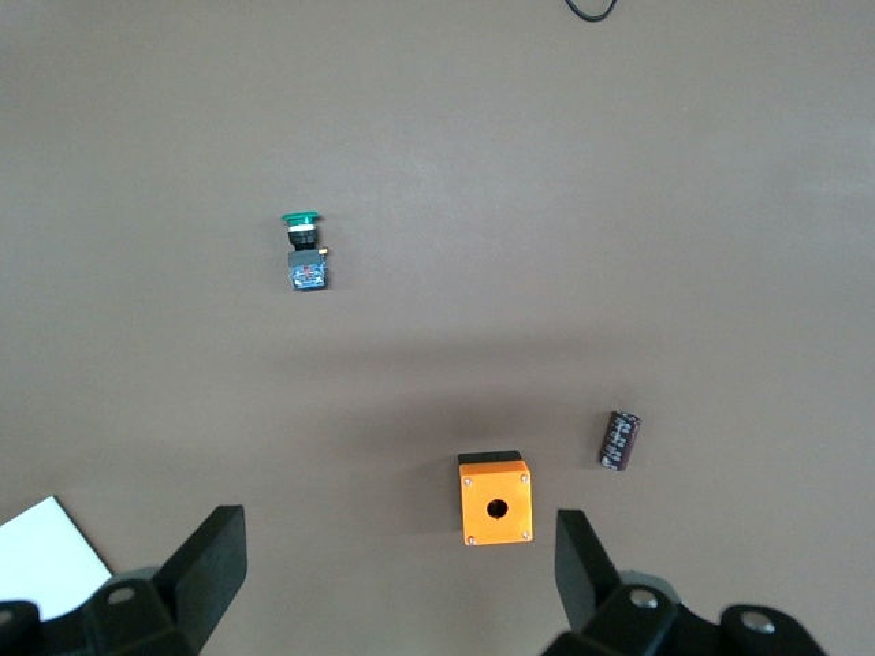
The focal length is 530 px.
Ignore everything else; how wide is the orange box? (Unit: centimetres)
Answer:
7.4
